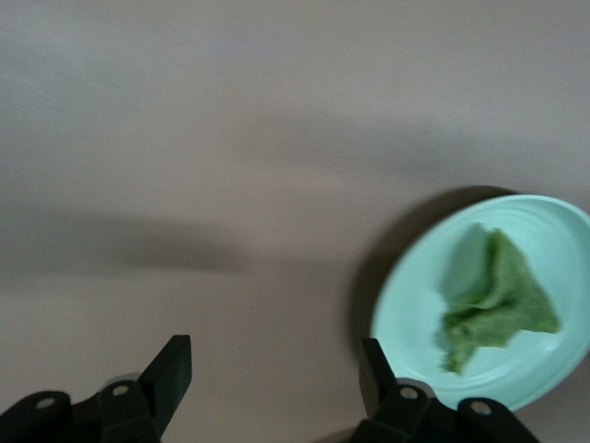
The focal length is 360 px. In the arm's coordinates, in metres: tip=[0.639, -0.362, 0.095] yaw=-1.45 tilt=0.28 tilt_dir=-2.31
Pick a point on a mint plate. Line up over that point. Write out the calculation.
Mint plate: at (553, 250)
Spot straight below the gripper: (259, 277)
Offset right in the picture ≈ 0.221 m
Offset up in the picture ≈ 0.006 m
Picture right, in the arm's axes = (cos(yaw), sin(yaw)) = (cos(-1.45), sin(-1.45)) = (0.121, -0.993)
Picture up, in the arm's axes = (-sin(yaw), cos(yaw)) = (0.993, 0.121)
Move = offset right · picture right + offset up · picture up = 0.221 · (0.121, -0.993) + 0.006 · (0.993, 0.121) = (0.033, -0.219) m
New position = tip + move = (0.639, -0.362) + (0.033, -0.219) = (0.672, -0.581) m
Length of the move = √(0.033² + (-0.219)²) = 0.221 m
Lined up before moving (within 0.02 m)? 0.221 ≥ 0.02, so no
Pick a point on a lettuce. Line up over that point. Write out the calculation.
Lettuce: at (498, 299)
Spot straight below the gripper: (259, 277)
Offset right in the picture ≈ 0.174 m
Offset up in the picture ≈ -0.026 m
Picture right, in the arm's axes = (cos(yaw), sin(yaw)) = (cos(-1.45), sin(-1.45)) = (0.121, -0.993)
Picture up, in the arm's axes = (-sin(yaw), cos(yaw)) = (0.993, 0.121)
Move = offset right · picture right + offset up · picture up = 0.174 · (0.121, -0.993) + (-0.026) · (0.993, 0.121) = (-0.005, -0.176) m
New position = tip + move = (0.639, -0.362) + (-0.005, -0.176) = (0.634, -0.538) m
Length of the move = √((-0.005)² + (-0.176)²) = 0.176 m
Lined up before moving (within 0.02 m)? 0.176 ≥ 0.02, so no
